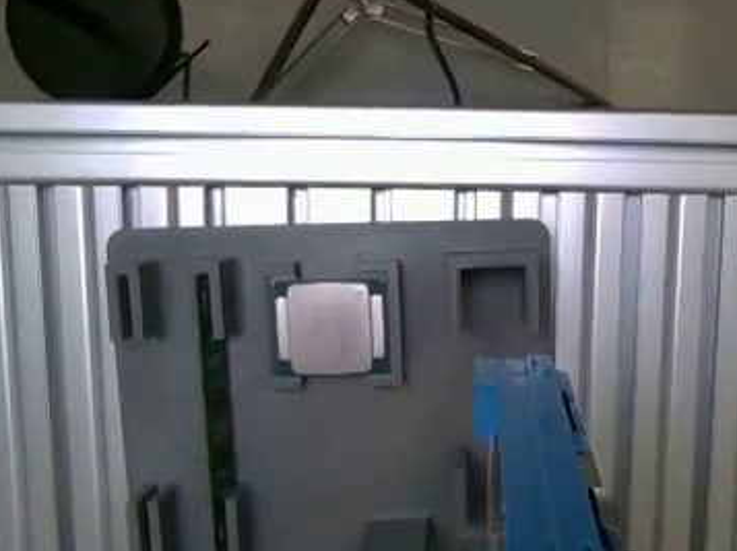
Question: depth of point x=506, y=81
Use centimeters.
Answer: Roughly 113.7 centimeters.

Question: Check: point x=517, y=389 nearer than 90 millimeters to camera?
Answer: no

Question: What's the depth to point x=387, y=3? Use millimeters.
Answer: Somewhere near 1086 millimeters.

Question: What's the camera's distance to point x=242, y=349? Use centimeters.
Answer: Roughly 38.8 centimeters from the viewpoint.

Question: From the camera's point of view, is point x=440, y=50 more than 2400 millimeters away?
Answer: no

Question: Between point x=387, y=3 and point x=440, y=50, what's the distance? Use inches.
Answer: Just about 3.6 inches.

